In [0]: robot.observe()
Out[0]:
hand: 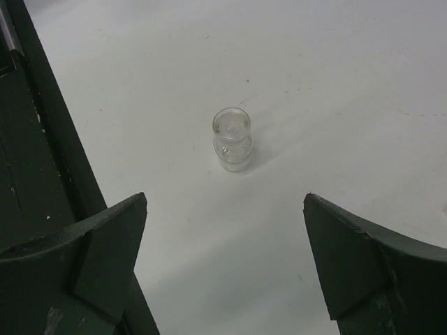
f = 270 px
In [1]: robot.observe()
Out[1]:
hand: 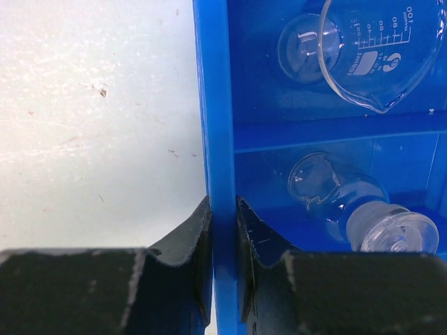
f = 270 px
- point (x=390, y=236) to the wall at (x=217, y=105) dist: 10.8 centimetres
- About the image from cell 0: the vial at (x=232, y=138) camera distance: 27.2 centimetres
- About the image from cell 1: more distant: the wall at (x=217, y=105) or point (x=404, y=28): Point (x=404, y=28)
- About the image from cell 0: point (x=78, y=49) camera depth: 44.1 centimetres
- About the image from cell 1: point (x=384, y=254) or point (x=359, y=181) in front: Point (x=384, y=254)
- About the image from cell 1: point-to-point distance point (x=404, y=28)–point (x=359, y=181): 10.2 centimetres
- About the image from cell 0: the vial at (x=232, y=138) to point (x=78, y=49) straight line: 34.2 centimetres
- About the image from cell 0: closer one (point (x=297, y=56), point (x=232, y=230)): Point (x=232, y=230)
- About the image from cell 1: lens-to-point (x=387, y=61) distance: 17.6 centimetres
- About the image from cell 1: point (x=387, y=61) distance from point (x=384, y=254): 18.5 centimetres
